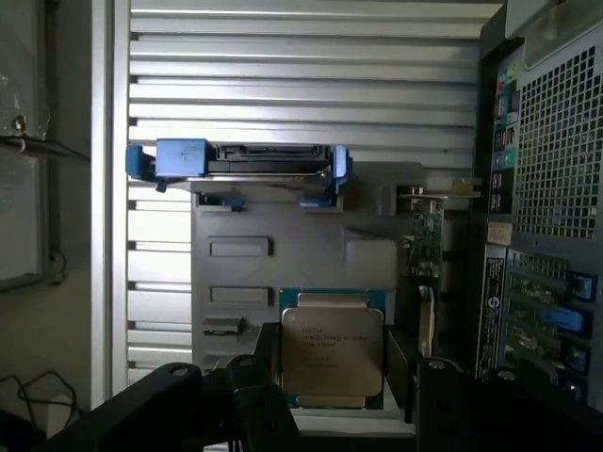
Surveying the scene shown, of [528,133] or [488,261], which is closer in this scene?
[528,133]

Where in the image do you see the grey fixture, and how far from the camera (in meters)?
(284,255), 0.345 meters

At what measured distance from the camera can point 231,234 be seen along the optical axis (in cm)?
34.6

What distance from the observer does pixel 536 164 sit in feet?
0.84

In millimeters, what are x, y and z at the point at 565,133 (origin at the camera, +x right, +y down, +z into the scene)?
(167, -61, 231)

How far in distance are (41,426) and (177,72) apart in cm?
142.0

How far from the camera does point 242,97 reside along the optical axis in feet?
1.14

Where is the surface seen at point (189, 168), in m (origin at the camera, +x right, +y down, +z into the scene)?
(-0.057, -0.032, 0.191)

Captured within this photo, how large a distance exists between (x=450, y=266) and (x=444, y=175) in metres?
0.09

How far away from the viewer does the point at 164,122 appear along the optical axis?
35.2cm

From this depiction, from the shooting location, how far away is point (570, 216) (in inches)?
8.69

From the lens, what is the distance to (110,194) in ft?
1.19

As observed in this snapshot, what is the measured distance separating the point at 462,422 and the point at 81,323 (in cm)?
138.1

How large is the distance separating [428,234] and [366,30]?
19.9 cm

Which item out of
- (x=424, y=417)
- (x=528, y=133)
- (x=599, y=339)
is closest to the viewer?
(x=424, y=417)

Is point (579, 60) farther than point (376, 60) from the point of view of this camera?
No

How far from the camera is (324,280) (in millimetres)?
345

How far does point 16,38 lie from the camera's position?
3.434ft
